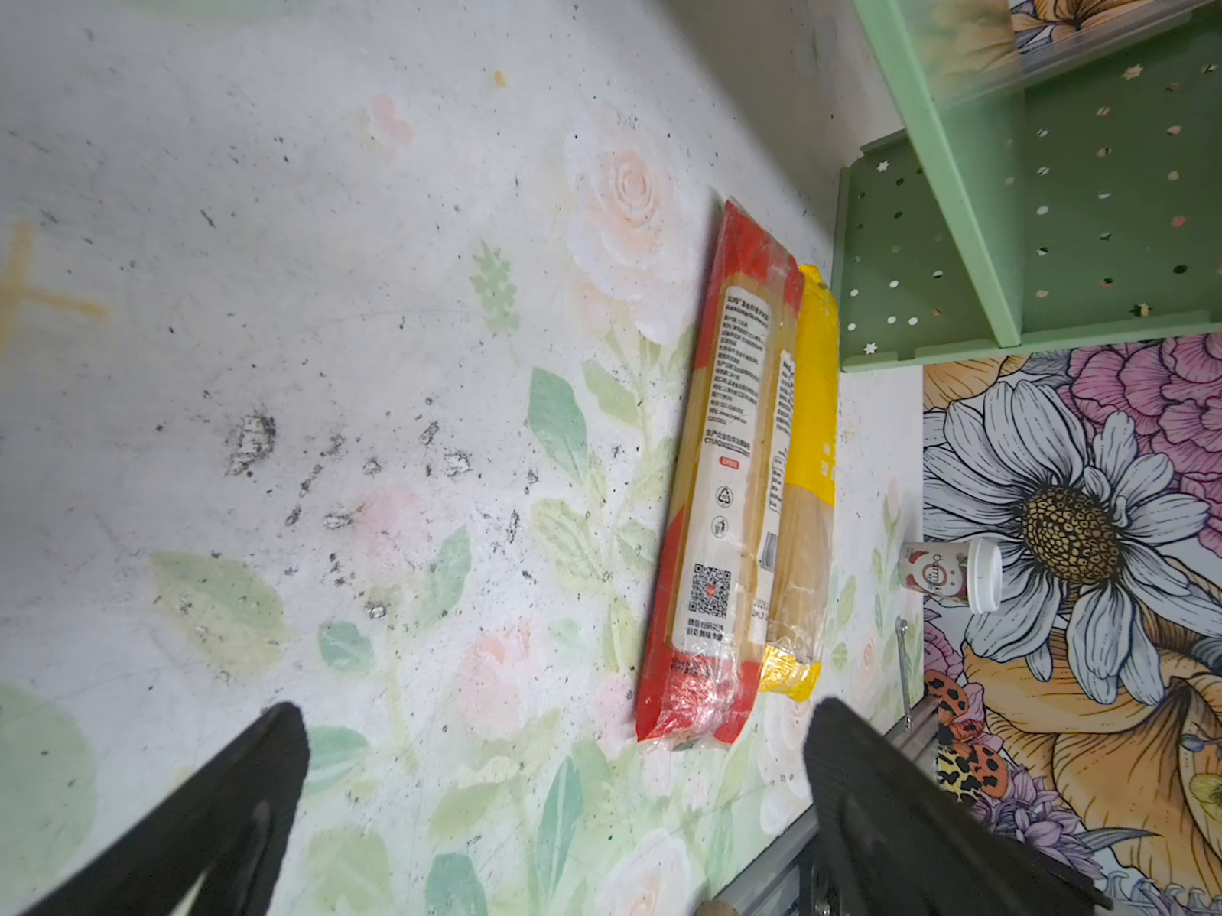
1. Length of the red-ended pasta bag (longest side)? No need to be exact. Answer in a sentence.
I'd say 11 inches.
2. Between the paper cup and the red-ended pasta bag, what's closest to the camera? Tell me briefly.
The red-ended pasta bag, it seems.
